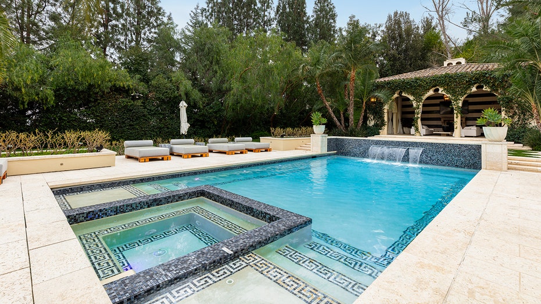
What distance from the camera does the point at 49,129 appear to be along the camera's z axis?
433 inches

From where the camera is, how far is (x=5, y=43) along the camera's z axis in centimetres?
552

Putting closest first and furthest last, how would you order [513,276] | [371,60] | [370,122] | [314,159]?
[513,276] < [314,159] < [371,60] < [370,122]

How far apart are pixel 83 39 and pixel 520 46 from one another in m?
20.3

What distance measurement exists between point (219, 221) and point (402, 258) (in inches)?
106

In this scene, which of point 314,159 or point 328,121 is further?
point 328,121

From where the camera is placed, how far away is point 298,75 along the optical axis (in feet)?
49.8

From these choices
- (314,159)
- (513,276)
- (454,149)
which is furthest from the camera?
(314,159)

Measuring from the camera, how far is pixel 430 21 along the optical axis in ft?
83.6

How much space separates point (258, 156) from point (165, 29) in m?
10.9

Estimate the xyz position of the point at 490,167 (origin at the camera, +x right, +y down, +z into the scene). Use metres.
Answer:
(6.31, 0.43, 7.70)

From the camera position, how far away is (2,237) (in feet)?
9.76

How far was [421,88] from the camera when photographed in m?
15.9

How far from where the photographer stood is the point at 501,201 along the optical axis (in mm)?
4328

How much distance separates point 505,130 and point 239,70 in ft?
36.8

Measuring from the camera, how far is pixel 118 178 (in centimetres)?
654

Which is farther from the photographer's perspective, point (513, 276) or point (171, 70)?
point (171, 70)

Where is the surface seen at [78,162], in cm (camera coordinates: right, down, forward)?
(-559, 30, 781)

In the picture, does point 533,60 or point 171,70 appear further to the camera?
point 171,70

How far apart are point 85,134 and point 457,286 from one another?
10453 mm

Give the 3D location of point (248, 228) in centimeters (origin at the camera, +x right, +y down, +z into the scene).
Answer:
(-32, 113, 399)

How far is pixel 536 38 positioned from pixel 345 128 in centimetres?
920

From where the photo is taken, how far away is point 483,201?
4352mm
